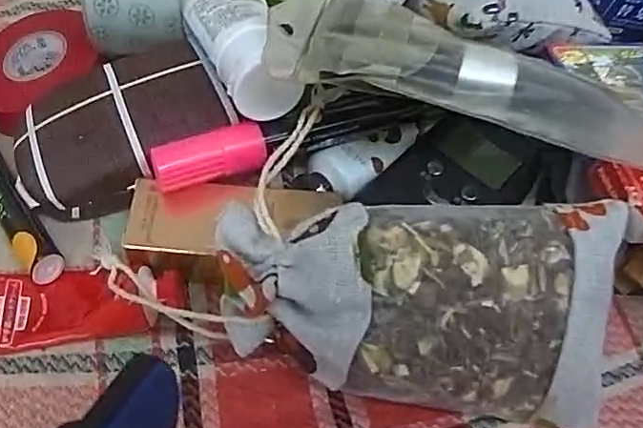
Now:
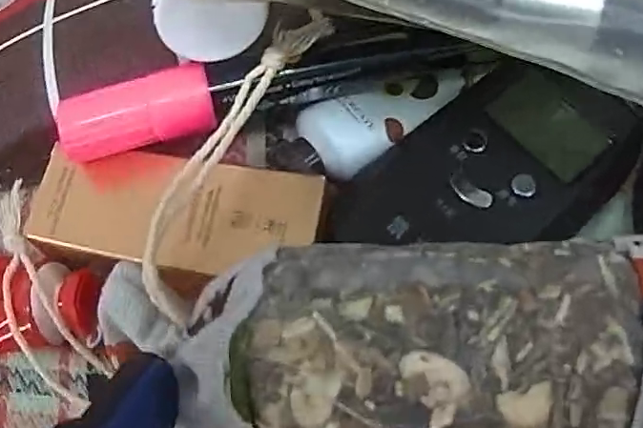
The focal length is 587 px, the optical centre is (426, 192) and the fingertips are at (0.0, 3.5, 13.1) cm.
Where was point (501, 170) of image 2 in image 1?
[453, 184]
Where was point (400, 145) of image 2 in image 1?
[383, 173]
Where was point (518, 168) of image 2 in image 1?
[464, 183]
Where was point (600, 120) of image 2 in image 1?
[512, 151]
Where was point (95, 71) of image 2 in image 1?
[165, 126]
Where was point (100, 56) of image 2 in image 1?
[163, 114]
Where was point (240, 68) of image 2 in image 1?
[284, 125]
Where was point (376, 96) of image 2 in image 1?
[364, 142]
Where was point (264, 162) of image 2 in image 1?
[291, 189]
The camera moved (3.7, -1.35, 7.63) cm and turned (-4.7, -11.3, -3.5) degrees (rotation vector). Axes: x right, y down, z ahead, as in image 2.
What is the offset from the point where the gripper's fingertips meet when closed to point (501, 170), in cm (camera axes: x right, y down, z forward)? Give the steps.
In image 1: (453, 184)
Lens distortion: small
Without the rotation = (453, 184) rotated by (4.7, 11.3, 3.5) degrees = (574, 140)
Disparity in x = 574 − 501 = 73 px
Pixels from centre = 574 − 426 = 148 px
Depth = (focal length × move right − pixels from centre × move ahead) ÷ disparity = (587 × 3.7 − 148 × 7.63) ÷ 73 = (2171.9 − 1129.24) ÷ 73 = 1042.66 ÷ 73 = 14.3 cm
Right of the camera = (x − centre x) × depth ÷ focal length = (501 − 426) × 14.3 ÷ 587 = 1.8 cm
Down from the camera = (y − centre y) × depth ÷ focal length = (170 − 192) × 14.3 ÷ 587 = -0.5 cm
Offset = (right, down, depth) − fingertips = (1.8, -0.5, 14.3) − (0.0, 3.5, 13.1) = (1.8, -4.0, 1.2) cm
Would closing now pinch that exact spot? no
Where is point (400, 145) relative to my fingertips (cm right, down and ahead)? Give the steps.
In image 1: (383, 173)
Lens distortion: small
Without the rotation = (383, 173) rotated by (4.7, 11.3, 3.5) degrees = (502, 125)
Disparity in x = 502 − 400 = 102 px
Pixels from centre = 502 − 426 = 76 px
Depth = (focal length × move right − pixels from centre × move ahead) ÷ disparity = (587 × 3.7 − 76 × 7.63) ÷ 102 = (2171.9 − 579.88) ÷ 102 = 1592.02 ÷ 102 = 15.6 cm
Right of the camera = (x − centre x) × depth ÷ focal length = (400 − 426) × 15.6 ÷ 587 = -0.7 cm
Down from the camera = (y − centre y) × depth ÷ focal length = (145 − 192) × 15.6 ÷ 587 = -1.2 cm
Offset = (right, down, depth) − fingertips = (-0.7, -1.2, 15.6) − (0.0, 3.5, 13.1) = (-0.7, -4.7, 2.5) cm
Would closing now pinch that exact spot? no
